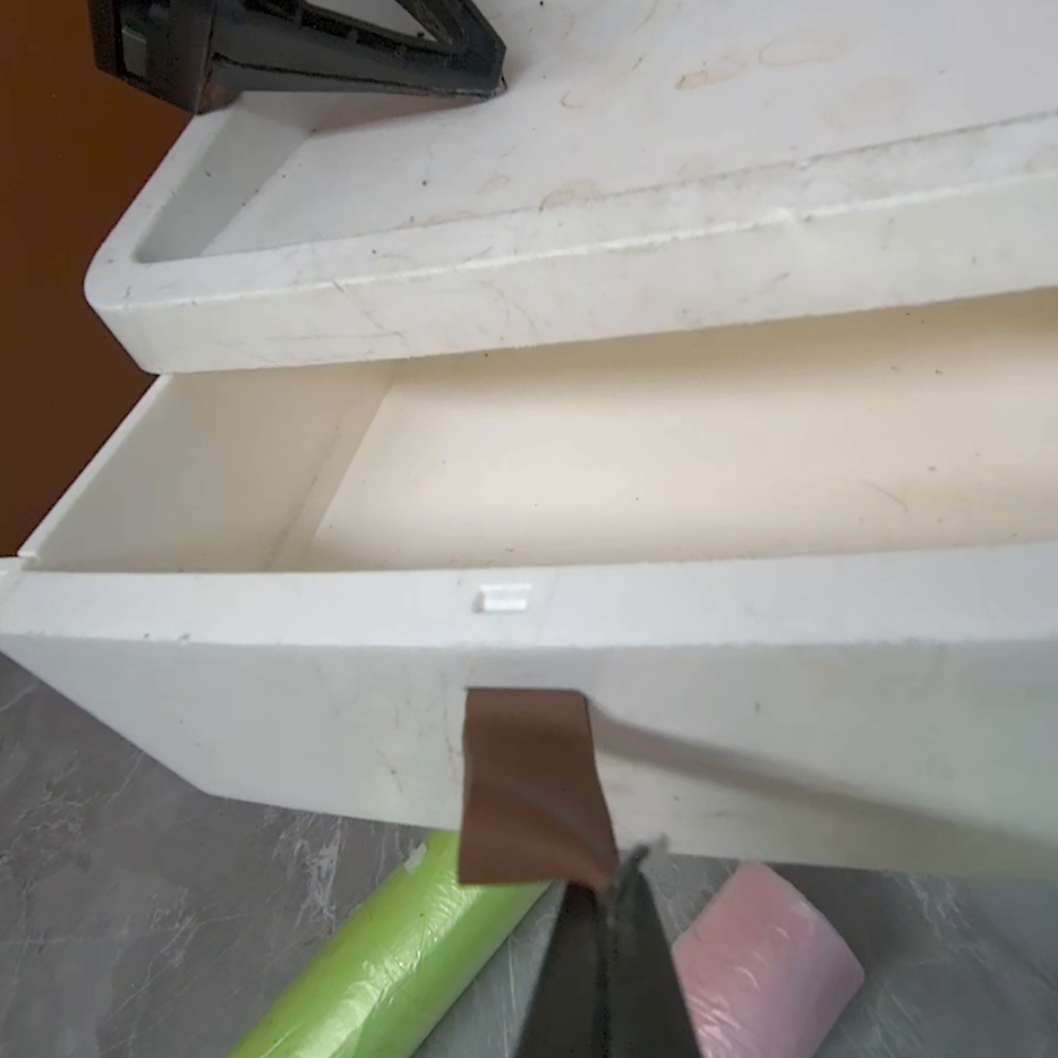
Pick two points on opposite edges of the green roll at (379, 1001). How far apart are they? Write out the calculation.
Real size: about 4.7 cm
Edge pixels: (321, 952), (424, 1039)
Size in pixels = sqrt((424 - 321)^2 + (1039 - 952)^2) = 135 px
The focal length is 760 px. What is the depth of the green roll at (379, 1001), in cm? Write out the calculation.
Depth = focal length * real size / size in pixels = 760 * 4.7 / 135 = 26.5 cm
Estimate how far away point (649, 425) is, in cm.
21.2
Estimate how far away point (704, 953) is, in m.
0.25
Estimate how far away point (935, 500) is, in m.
0.17
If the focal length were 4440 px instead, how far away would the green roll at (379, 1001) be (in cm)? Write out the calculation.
Depth = focal length * real size / size in pixels = 4440 * 4.7 / 135 = 154.6 cm
